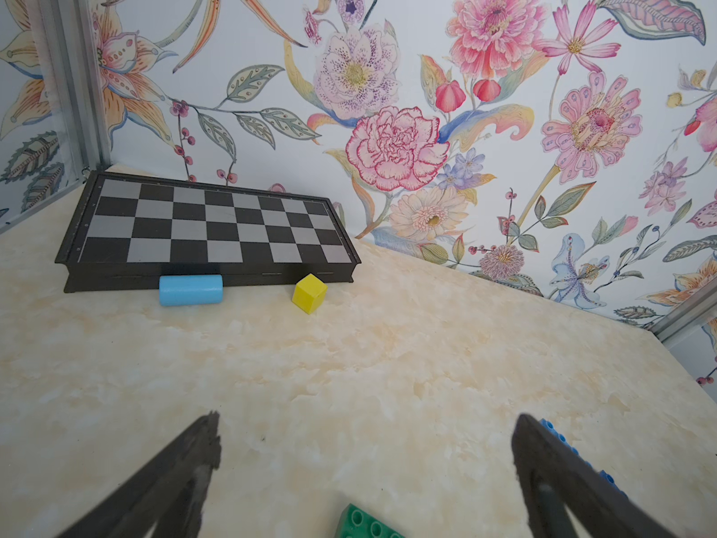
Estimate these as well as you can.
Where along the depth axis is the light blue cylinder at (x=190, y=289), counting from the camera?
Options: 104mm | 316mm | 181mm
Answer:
316mm
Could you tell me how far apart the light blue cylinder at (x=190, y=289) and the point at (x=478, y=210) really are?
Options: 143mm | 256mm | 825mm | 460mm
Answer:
460mm
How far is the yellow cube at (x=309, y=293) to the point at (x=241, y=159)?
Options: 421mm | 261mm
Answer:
261mm
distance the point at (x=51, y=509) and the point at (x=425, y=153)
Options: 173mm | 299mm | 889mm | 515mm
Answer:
515mm
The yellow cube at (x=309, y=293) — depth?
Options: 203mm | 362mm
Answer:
362mm
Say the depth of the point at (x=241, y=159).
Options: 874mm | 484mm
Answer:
484mm
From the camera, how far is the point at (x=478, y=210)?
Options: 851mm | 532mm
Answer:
532mm
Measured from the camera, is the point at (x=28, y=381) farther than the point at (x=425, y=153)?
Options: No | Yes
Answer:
No
